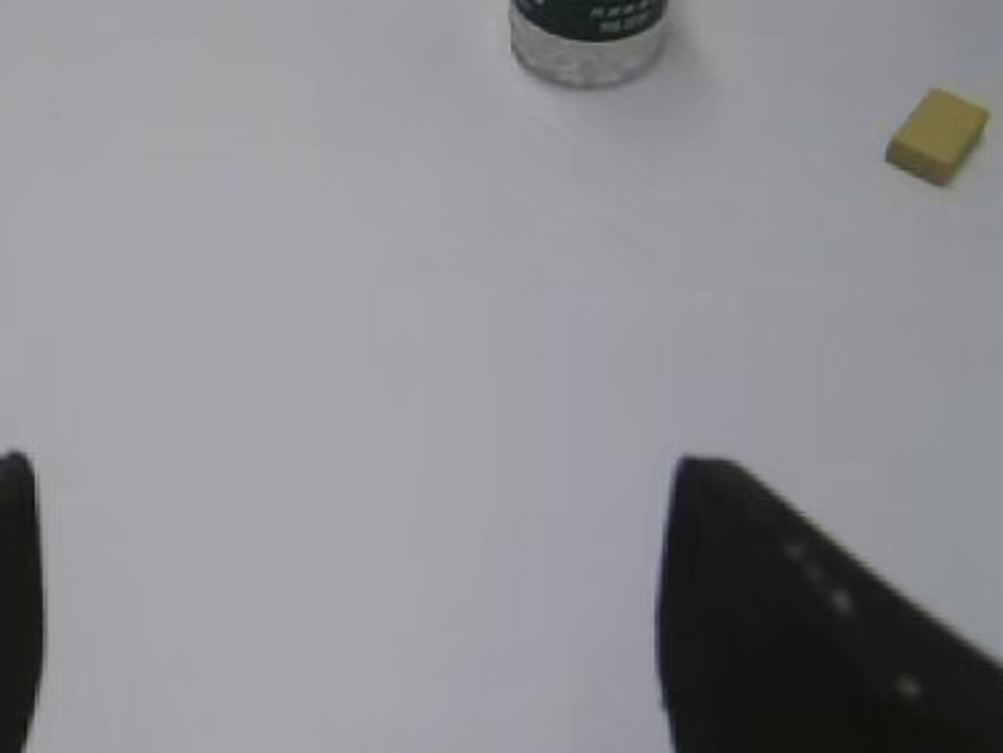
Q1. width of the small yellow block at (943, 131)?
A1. Looks like 22 millimeters.

